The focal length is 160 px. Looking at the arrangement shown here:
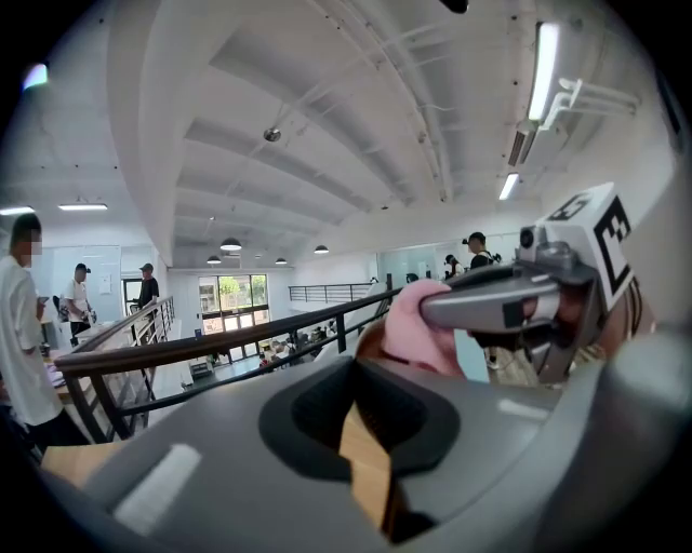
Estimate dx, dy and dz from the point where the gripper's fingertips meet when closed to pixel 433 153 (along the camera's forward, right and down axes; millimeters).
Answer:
(2361, 1566, -2361)

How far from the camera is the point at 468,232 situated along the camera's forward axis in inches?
169.68

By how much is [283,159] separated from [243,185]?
1518mm

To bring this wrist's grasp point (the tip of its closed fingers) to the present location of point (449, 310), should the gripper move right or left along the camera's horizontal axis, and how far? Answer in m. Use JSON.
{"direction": "right", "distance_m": 0.064}

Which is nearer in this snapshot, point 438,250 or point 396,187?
point 396,187

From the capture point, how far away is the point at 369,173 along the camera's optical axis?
3.755 meters

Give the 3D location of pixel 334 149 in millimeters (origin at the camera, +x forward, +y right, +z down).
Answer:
(2845, -311, -2579)

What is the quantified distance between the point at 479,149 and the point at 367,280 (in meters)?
5.183

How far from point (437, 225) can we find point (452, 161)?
224.1 centimetres

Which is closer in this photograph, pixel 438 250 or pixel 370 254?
pixel 438 250

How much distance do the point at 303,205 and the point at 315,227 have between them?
5.591ft

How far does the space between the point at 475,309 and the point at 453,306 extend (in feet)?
0.050

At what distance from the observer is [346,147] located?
2537 mm

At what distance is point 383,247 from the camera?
5.826 metres

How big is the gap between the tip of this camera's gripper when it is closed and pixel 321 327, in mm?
8980

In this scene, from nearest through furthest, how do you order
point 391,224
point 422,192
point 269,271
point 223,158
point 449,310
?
point 449,310
point 223,158
point 422,192
point 391,224
point 269,271

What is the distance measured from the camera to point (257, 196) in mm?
4033

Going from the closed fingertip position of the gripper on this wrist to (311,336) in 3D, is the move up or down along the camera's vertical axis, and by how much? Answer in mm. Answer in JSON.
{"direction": "down", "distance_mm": 3404}

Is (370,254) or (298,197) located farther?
(370,254)

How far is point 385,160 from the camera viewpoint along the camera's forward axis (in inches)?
125.76

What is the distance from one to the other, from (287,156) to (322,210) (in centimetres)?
297.1

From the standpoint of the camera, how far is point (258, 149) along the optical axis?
2.465 metres

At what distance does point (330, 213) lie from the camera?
20.220ft

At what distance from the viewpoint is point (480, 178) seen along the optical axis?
325.8 cm

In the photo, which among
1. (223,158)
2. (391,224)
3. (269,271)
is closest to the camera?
(223,158)

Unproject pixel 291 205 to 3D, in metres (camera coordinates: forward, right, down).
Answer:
(4.911, -1.901, -2.274)

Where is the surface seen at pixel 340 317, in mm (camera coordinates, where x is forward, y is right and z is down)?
(1290, -79, 337)
